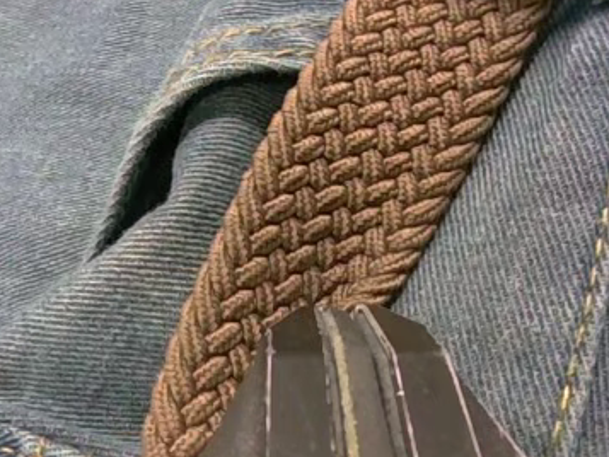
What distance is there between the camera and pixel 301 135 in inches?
3.83

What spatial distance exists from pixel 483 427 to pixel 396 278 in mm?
40

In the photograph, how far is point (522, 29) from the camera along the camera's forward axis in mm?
106

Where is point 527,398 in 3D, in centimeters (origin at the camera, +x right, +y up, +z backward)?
(2.9, -2.2, -8.6)

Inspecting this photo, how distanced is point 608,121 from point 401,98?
29mm

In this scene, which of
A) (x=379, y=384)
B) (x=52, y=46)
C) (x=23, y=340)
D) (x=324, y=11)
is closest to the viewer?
(x=379, y=384)

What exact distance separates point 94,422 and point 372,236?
47mm

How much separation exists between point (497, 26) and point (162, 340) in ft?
0.224

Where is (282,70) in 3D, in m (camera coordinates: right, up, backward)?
(-0.004, 0.025, -0.113)

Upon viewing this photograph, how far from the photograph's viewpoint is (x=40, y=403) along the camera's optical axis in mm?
93

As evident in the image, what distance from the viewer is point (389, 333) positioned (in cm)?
7.0

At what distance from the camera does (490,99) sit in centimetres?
10.3

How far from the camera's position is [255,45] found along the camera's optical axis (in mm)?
116

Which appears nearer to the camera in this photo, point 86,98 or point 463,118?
point 463,118

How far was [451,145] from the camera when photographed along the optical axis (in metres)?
0.101

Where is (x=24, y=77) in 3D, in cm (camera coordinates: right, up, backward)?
(-6.3, 3.4, -15.8)

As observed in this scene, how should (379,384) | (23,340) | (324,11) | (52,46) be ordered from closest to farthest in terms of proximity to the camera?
(379,384) → (23,340) → (324,11) → (52,46)

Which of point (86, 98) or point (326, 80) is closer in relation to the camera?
point (326, 80)

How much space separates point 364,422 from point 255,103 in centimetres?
7.0

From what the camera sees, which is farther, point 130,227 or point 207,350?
point 130,227

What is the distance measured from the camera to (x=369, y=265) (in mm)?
97

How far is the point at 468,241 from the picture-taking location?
0.097 metres
